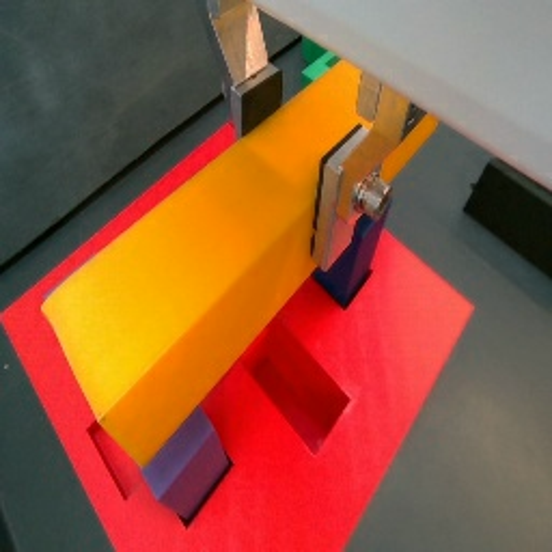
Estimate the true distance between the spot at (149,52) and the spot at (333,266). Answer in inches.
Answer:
10.9
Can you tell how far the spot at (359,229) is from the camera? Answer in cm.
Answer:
18.7
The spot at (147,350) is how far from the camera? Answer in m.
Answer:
0.092
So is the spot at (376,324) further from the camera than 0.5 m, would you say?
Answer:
no
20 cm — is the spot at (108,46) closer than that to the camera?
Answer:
no
